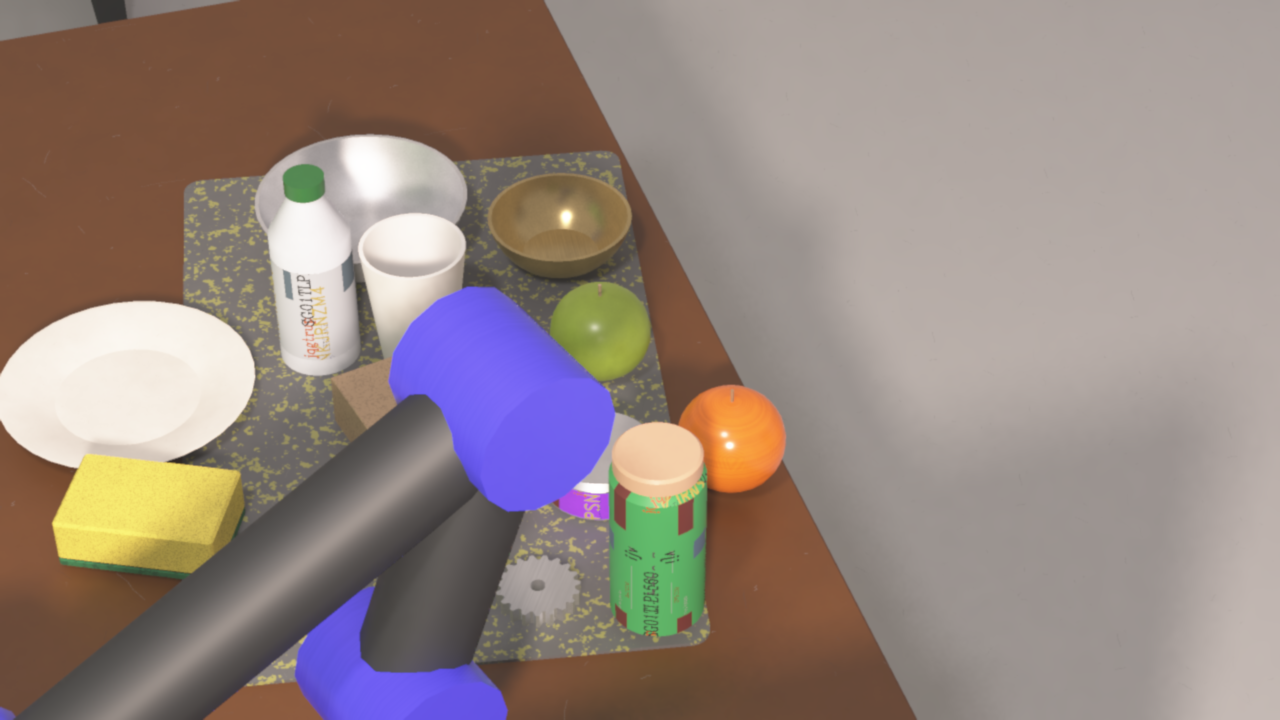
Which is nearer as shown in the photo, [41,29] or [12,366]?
[12,366]

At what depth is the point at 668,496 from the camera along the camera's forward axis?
177.6 cm

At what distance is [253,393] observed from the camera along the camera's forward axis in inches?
80.72

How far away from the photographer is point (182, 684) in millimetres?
1480

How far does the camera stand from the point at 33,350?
81.29 inches

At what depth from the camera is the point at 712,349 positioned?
2.091m

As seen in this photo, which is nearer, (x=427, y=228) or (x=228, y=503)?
(x=228, y=503)

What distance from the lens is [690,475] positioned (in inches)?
69.74

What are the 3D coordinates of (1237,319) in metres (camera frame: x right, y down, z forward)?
(0.710, -0.048, 3.268)

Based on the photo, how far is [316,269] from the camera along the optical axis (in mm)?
2000

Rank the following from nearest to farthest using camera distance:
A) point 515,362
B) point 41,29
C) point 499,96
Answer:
point 515,362, point 499,96, point 41,29

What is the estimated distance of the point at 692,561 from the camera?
1.820 m

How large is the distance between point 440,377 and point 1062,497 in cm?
166.2

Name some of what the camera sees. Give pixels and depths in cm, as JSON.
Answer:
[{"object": "cup", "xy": [409, 270], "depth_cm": 207.1}, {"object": "bowl", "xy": [559, 223], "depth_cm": 219.4}]

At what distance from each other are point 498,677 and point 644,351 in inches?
12.34

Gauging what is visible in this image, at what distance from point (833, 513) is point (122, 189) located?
1.046 meters

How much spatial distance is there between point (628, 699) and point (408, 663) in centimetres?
30.1

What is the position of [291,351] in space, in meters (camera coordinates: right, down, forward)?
(-0.261, -0.006, 2.059)
